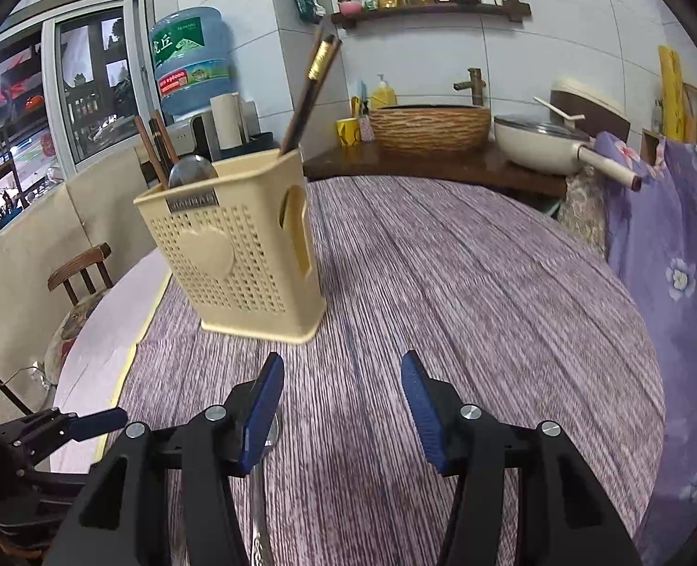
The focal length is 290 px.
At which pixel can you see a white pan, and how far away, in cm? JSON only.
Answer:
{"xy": [546, 145], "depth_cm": 48.8}

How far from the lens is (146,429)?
61 mm

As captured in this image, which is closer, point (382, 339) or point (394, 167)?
point (382, 339)

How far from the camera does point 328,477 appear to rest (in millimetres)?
151

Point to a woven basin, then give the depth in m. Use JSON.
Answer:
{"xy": [430, 126], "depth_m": 0.634}

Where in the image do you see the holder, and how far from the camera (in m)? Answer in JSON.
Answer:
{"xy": [244, 249], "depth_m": 0.193}

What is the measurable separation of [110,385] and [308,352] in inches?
9.22

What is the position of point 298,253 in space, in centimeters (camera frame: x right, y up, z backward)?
(-3.9, 2.3, -21.9)

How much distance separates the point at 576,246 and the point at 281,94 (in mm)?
900

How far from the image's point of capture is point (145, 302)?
1.100 feet

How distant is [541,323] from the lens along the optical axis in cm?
22.4

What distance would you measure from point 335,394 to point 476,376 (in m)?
0.11

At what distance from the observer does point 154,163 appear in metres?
0.21

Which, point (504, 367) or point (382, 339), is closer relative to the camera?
point (504, 367)

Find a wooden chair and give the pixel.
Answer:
[81, 267]

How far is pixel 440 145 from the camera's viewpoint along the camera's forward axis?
670 millimetres

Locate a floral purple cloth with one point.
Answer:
(667, 263)

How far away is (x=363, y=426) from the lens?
0.18m

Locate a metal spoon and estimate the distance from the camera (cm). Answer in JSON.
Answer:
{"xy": [192, 170], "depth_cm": 18.4}

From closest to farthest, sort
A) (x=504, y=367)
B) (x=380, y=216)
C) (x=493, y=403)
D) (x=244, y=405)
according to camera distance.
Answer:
(x=244, y=405)
(x=493, y=403)
(x=504, y=367)
(x=380, y=216)

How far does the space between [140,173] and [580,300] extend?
122.6 centimetres

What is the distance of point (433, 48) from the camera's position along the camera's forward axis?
2.534 feet

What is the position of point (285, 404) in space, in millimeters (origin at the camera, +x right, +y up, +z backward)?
(-47, -93, -200)
